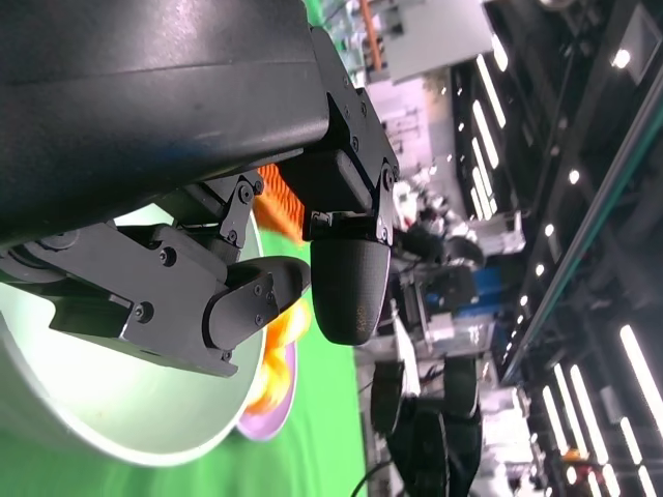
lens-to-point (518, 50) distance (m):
5.2
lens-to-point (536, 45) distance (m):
4.9
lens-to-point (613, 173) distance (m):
4.1
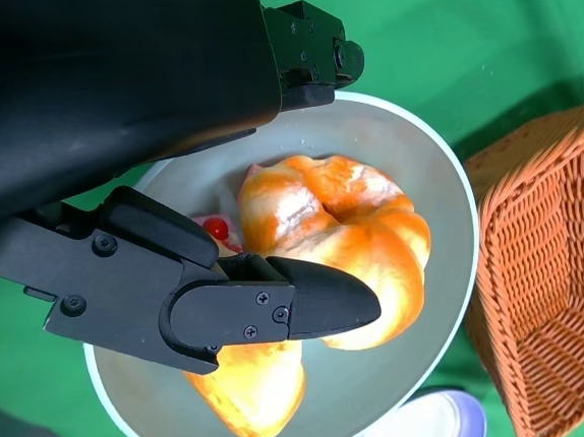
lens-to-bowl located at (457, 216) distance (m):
0.2
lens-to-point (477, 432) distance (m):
0.4
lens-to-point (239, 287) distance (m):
0.1
